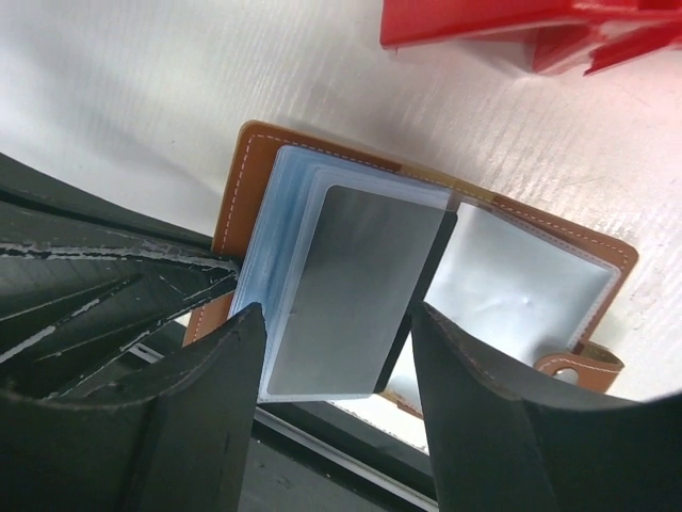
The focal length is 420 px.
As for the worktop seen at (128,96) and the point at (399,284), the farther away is the worktop seen at (128,96).
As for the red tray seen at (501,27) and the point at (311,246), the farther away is the point at (311,246).
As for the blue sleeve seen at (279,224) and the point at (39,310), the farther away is the blue sleeve seen at (279,224).
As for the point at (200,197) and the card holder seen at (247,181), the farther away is the point at (200,197).
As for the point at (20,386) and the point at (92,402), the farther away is the point at (20,386).
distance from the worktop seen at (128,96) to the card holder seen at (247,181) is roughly 8 cm
